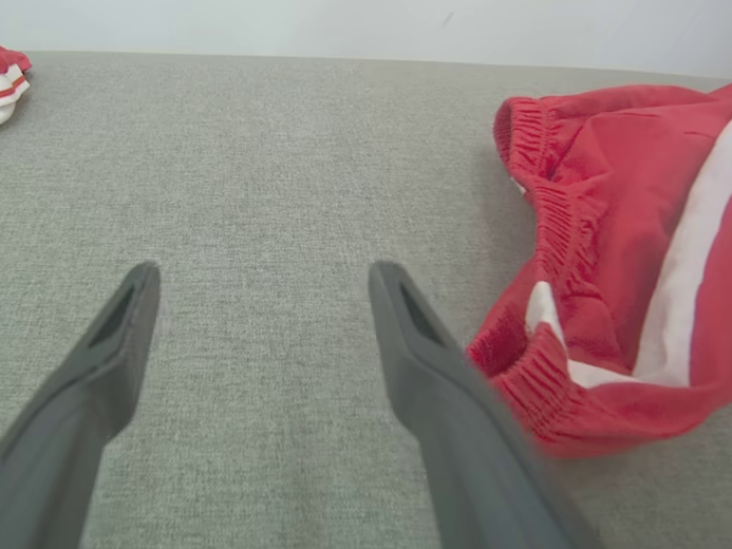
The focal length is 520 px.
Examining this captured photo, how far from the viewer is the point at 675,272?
0.700 ft

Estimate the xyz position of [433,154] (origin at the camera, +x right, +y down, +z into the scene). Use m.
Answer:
(0.038, -0.070, 0.311)

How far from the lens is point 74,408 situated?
67 mm

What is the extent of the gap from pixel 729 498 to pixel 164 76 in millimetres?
391

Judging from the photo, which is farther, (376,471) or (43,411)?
(376,471)

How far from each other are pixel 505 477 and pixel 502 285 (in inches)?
6.96

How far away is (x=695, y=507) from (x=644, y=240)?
10.0 cm

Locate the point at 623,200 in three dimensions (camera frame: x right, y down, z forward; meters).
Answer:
(0.110, -0.033, 0.247)

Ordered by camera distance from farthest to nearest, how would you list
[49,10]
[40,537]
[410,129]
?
1. [49,10]
2. [410,129]
3. [40,537]

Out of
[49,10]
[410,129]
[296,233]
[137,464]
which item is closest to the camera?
[137,464]

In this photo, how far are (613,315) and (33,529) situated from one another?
8.14 inches

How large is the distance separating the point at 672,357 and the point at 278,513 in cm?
13.8

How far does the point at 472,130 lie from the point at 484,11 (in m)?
0.381

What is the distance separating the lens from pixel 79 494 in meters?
0.065

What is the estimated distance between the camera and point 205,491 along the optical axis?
15.7 cm

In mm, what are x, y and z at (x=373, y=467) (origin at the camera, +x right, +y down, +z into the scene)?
(2, 65, 175)

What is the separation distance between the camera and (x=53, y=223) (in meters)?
0.218

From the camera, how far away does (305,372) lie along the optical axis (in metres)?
0.192

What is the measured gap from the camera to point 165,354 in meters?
0.184

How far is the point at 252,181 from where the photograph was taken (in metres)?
0.265

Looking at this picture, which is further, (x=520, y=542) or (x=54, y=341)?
(x=54, y=341)

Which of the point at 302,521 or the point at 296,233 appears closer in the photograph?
the point at 302,521

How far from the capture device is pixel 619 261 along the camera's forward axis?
227 mm
